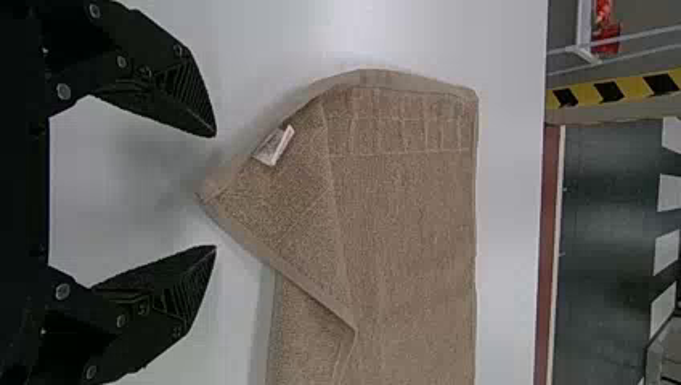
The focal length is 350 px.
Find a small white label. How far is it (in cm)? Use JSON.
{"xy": [275, 146], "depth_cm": 23.2}
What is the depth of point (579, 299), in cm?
304.7
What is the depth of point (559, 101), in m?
1.879
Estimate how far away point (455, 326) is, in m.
0.380
